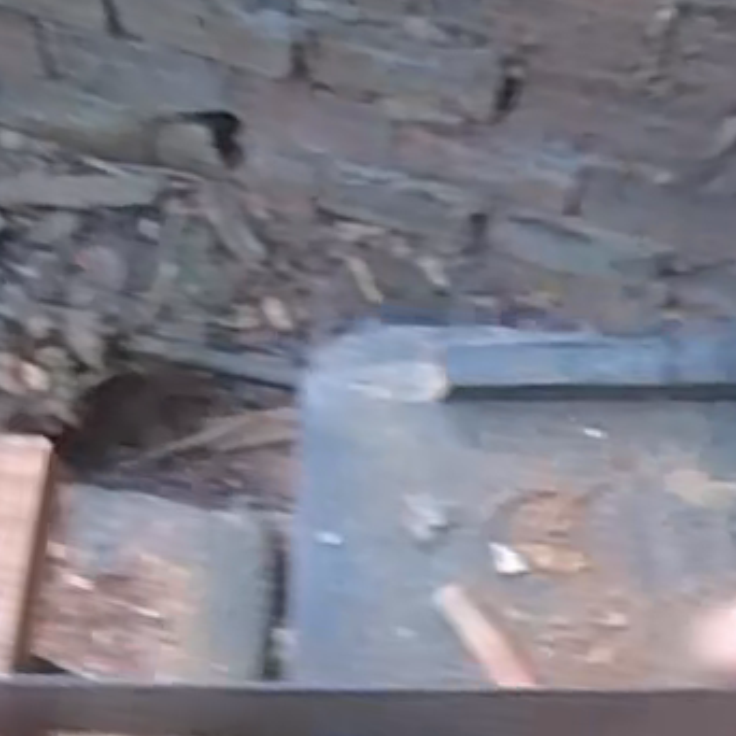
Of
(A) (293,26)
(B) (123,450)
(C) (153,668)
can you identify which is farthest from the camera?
(B) (123,450)

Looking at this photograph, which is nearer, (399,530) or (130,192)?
(399,530)

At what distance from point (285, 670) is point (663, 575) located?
173mm

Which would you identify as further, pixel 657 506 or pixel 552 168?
pixel 552 168

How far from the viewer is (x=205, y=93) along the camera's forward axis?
1.279 metres

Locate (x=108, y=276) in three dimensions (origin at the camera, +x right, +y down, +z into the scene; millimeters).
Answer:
(-275, -97, 1402)

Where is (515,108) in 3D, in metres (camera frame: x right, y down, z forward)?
(0.125, -0.222, 1.158)

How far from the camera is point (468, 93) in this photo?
1154 millimetres

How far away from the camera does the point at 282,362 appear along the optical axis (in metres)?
1.326

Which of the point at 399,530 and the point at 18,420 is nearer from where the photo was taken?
the point at 399,530

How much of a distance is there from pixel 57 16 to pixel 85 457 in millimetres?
421

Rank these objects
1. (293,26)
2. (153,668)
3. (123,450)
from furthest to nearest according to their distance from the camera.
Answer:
1. (123,450)
2. (293,26)
3. (153,668)

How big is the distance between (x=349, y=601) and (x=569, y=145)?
2.230ft

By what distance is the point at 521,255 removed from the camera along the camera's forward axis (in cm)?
134.5

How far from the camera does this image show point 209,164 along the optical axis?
1.412m

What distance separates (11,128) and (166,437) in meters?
0.410

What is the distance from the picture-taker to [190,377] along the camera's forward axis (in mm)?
1301

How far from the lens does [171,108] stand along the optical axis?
1.312m

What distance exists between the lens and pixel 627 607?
59.7 centimetres

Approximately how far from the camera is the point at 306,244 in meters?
1.391

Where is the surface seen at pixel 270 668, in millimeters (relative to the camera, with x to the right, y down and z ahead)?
(-44, 134, 598)

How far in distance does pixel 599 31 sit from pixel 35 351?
56.1 cm

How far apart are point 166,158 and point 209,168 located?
5.0cm
